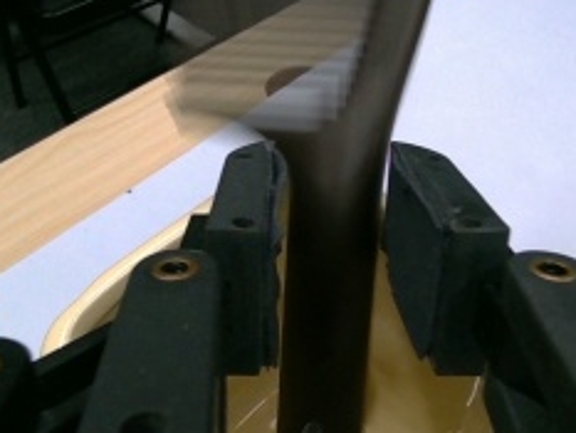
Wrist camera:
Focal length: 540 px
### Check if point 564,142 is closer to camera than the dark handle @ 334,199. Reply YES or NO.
NO

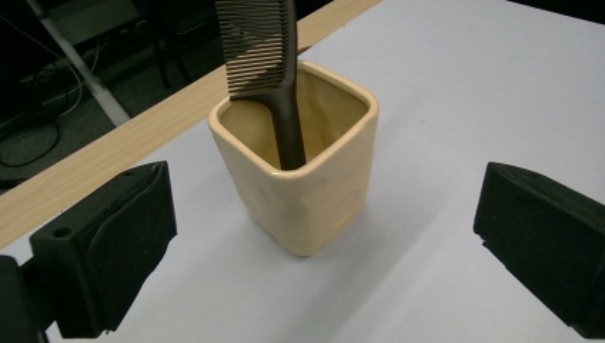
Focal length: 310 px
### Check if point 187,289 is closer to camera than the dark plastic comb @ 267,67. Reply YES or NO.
NO

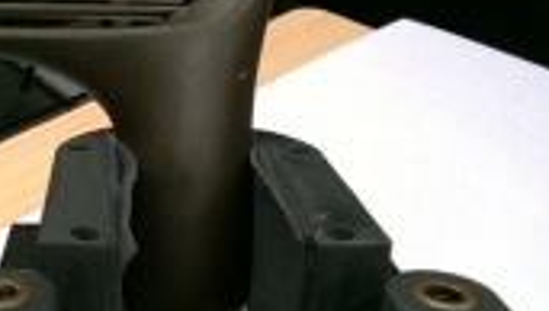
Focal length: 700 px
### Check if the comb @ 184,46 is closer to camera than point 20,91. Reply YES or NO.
YES

